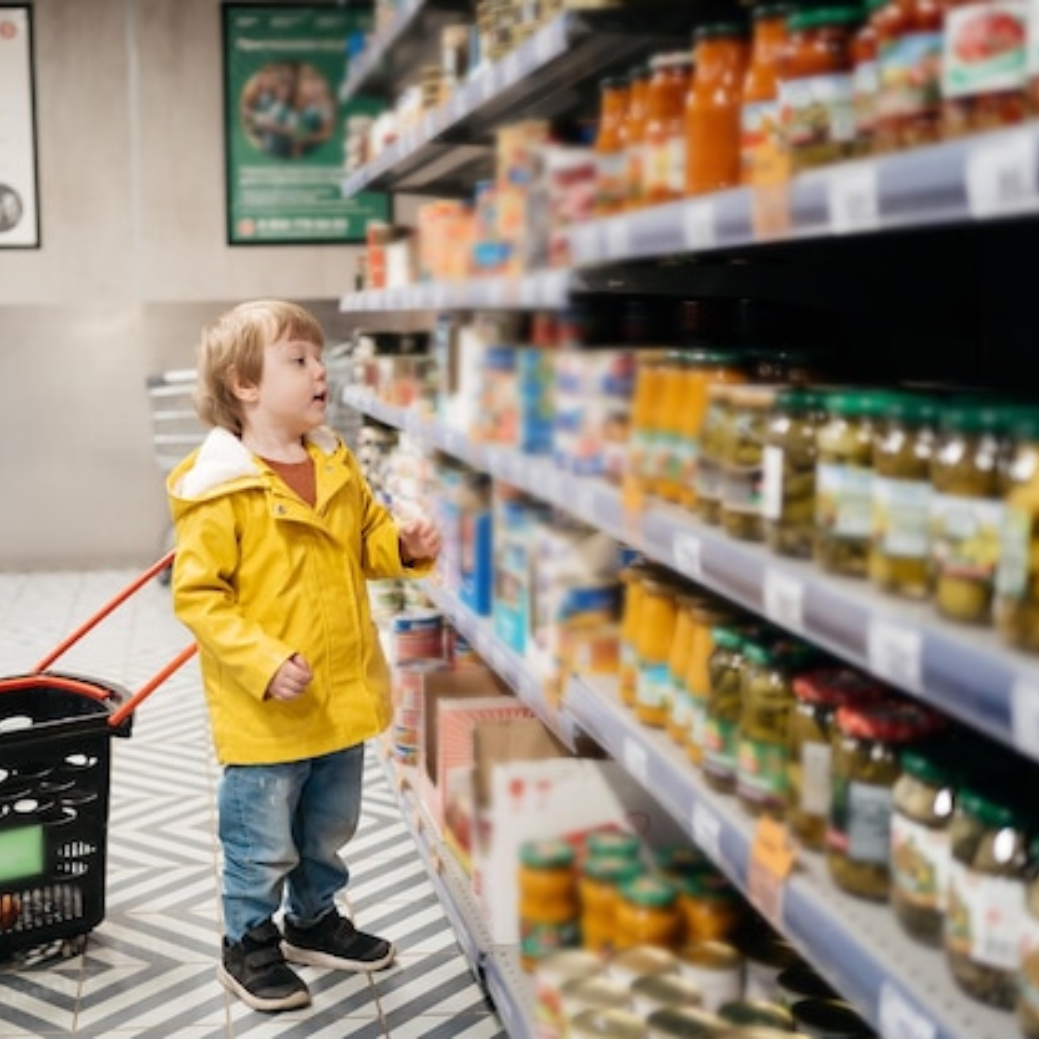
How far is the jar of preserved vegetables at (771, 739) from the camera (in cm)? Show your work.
Edge pixels: (773, 641), (757, 815)
True size ≈ 22.3 cm
Apparent size = √((773 − 757)² + (815 − 641)²) = 175 px
Focal length ≈ 1460 px
Depth = focal length × true size / apparent size = 1460 × 22.3 / 175 = 186.0 cm
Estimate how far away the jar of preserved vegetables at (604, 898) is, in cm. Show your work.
Edge pixels: (618, 857), (586, 949)
True size ≈ 15.2 cm
Apparent size = √((618 − 586)² + (949 − 857)²) = 97 px
Depth = focal length × true size / apparent size = 1460 × 15.2 / 97 = 228.8 cm
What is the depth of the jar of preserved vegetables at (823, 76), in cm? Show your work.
Edge pixels: (820, 4), (812, 166)
True size ≈ 18.4 cm
Apparent size = √((820 − 812)² + (166 − 4)²) = 162 px
Depth = focal length × true size / apparent size = 1460 × 18.4 / 162 = 165.8 cm
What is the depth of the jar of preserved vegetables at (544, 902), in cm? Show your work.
Edge pixels: (537, 840), (540, 961)
True size ≈ 20.0 cm
Apparent size = √((540 − 537)² + (961 − 840)²) = 121 px
Depth = focal length × true size / apparent size = 1460 × 20.0 / 121 = 241.3 cm
